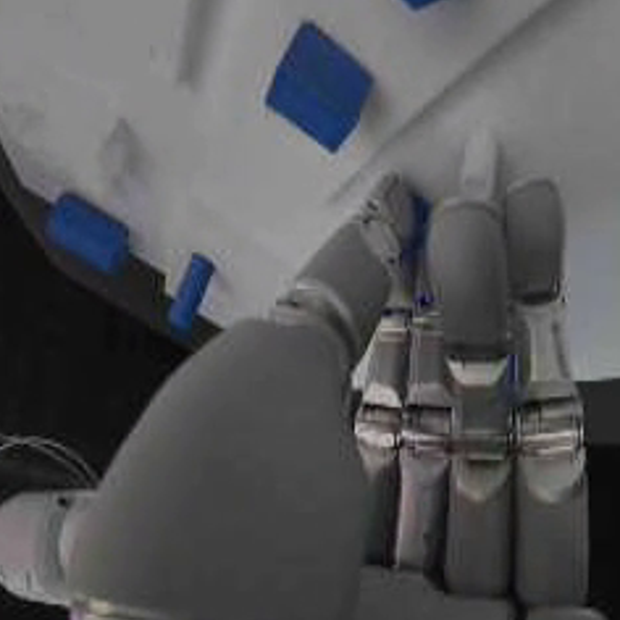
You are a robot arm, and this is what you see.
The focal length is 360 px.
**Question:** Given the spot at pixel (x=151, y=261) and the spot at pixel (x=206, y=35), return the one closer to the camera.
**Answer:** spot at pixel (x=206, y=35)

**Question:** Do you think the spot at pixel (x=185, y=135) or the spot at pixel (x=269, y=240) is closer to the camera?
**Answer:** spot at pixel (x=185, y=135)

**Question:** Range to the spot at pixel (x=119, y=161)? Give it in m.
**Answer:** 0.171

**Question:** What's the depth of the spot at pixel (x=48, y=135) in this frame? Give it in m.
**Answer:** 0.151

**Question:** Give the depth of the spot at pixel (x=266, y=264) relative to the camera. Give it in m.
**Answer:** 0.203

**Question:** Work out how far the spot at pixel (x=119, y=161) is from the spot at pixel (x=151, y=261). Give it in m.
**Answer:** 0.143

